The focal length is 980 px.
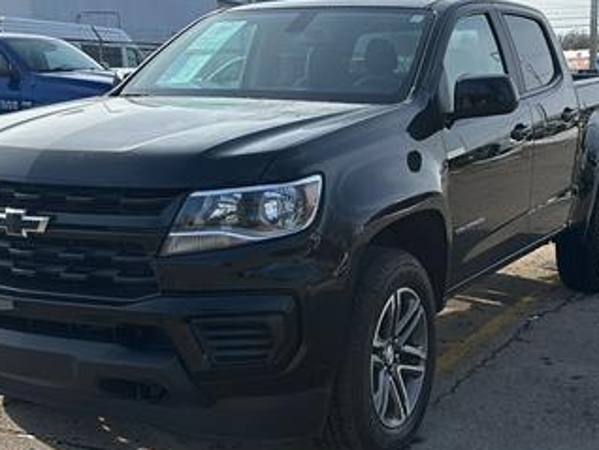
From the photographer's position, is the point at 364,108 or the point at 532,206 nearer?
the point at 364,108

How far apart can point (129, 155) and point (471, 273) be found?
2.03 m

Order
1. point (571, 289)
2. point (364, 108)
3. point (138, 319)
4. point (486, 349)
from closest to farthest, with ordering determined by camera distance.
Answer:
1. point (138, 319)
2. point (364, 108)
3. point (486, 349)
4. point (571, 289)

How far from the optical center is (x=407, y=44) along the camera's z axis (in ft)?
15.2

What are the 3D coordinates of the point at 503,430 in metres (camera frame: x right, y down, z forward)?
(0.89, 0.89, 4.29)

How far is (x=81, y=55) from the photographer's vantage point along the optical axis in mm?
13234

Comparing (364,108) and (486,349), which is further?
(486,349)

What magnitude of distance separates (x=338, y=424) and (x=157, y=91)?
2065 millimetres

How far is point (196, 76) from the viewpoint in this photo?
496 centimetres

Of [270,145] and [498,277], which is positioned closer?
[270,145]

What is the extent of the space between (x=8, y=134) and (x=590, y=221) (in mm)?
4050

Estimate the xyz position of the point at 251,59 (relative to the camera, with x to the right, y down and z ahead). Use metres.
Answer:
(-0.24, -0.83, 4.90)

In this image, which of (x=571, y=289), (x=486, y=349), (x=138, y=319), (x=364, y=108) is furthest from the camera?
(x=571, y=289)

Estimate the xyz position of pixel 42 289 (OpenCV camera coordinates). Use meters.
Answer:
(-0.91, 0.23, 3.53)

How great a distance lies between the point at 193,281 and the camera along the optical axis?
333 cm

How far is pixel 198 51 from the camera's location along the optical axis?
518cm

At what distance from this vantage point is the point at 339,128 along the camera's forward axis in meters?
3.74

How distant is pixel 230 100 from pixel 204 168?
47.2 inches

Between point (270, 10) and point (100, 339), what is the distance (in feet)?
8.09

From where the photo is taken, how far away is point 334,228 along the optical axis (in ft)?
11.5

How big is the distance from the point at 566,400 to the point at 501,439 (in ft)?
2.06

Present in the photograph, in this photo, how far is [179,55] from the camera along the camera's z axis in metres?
5.23

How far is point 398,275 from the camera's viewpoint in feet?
12.6
